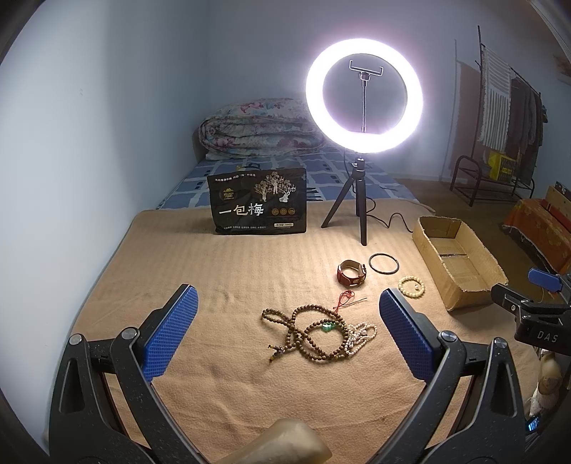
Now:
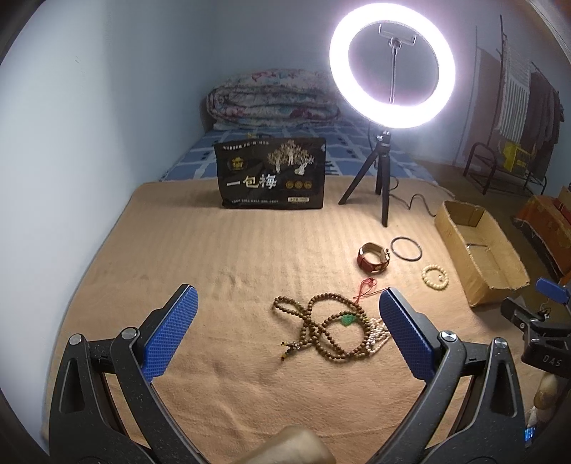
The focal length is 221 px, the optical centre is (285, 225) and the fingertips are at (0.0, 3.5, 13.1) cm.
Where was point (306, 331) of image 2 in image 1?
[290, 336]
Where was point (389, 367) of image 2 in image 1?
[367, 367]
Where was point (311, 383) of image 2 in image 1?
[296, 381]
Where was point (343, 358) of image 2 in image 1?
[324, 359]
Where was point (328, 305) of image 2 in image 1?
[310, 315]
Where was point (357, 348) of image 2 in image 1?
[336, 350]
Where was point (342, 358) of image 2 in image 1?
[323, 359]
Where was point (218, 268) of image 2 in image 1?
[212, 286]
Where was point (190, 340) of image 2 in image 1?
[188, 347]
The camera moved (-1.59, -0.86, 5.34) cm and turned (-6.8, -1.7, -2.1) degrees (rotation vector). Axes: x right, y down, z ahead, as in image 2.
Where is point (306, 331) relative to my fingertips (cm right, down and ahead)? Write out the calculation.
In image 1: (290, 336)
Lens distortion: too large to triangulate
Depth by eye ≈ 27.9 cm
Right of the camera ≈ 2.8 cm
Down from the camera ≈ 14.7 cm
From the fingertips = (right, down, depth) - fingertips = (2.8, 14.7, 27.9) - (0.0, 3.5, 13.1) = (2.8, 11.2, 14.8) cm
If I closed now, would that point be between the fingertips? no
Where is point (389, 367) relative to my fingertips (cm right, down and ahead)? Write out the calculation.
In image 1: (367, 367)
Lens distortion: too large to triangulate
Depth by eye ≈ 22.5 cm
Right of the camera ≈ 13.8 cm
Down from the camera ≈ 19.1 cm
From the fingertips = (right, down, depth) - fingertips = (13.8, 19.1, 22.5) - (0.0, 3.5, 13.1) = (13.8, 15.6, 9.4) cm
If I closed now, would that point be between the fingertips? no
